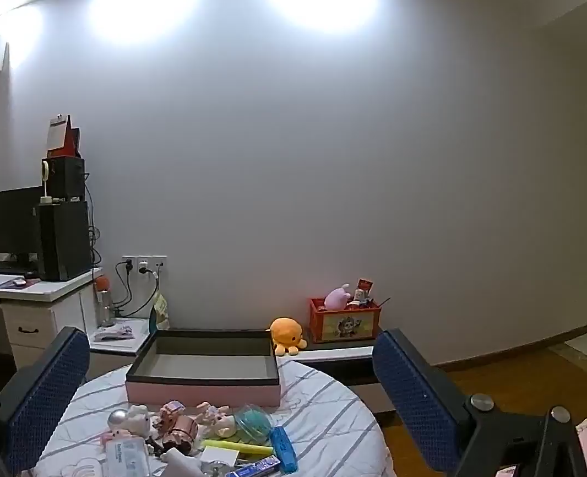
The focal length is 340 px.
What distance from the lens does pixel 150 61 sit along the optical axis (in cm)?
153.8

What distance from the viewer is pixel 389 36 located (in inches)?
66.40

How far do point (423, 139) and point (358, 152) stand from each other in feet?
1.362

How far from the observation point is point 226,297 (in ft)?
5.612

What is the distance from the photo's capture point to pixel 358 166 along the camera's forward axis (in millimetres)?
1732

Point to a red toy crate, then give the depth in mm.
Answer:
(346, 318), 1571 mm

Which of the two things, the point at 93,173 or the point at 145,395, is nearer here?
the point at 145,395

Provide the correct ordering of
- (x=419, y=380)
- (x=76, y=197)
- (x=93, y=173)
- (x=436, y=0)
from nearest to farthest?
(x=419, y=380)
(x=76, y=197)
(x=93, y=173)
(x=436, y=0)

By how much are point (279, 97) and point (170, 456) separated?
1645 millimetres

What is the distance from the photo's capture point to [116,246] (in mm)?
1616

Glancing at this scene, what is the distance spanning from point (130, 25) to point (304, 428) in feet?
6.723

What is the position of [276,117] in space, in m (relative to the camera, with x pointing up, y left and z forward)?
(0.616, 0.074, 1.654)

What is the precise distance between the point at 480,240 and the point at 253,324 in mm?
1448

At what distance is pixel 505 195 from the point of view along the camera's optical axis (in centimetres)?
187.2

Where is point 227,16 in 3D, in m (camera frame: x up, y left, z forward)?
(1.230, 0.308, 1.564)

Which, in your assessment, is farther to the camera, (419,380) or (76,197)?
(76,197)

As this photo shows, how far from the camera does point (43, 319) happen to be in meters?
1.077

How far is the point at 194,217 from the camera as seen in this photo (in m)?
1.651
